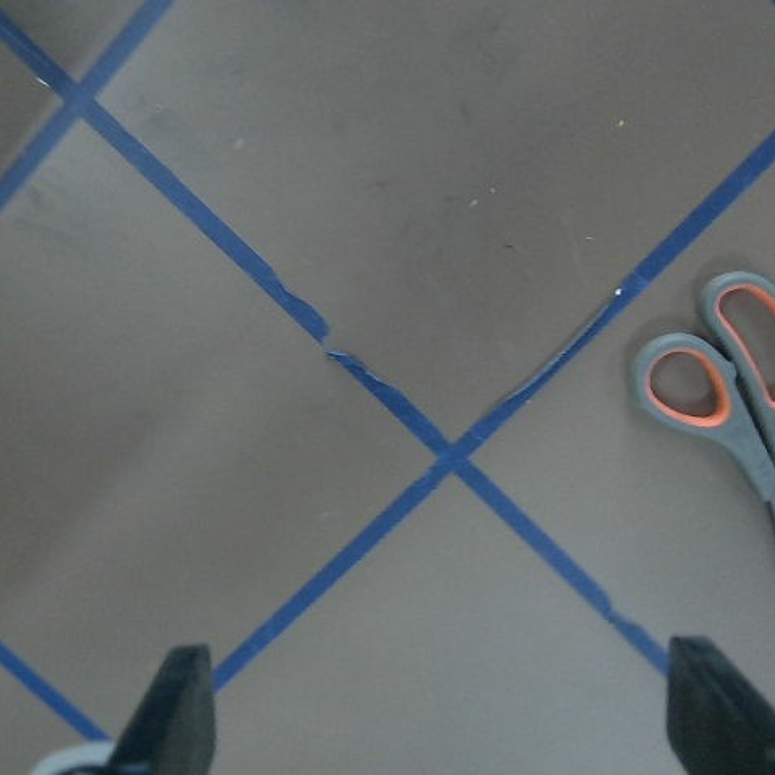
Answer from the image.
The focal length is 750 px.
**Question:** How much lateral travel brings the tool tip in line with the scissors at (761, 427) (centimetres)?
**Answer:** Right by 16cm.

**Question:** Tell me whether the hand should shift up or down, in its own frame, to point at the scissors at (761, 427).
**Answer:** Up.

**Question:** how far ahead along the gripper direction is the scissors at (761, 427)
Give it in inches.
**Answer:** ~7in.

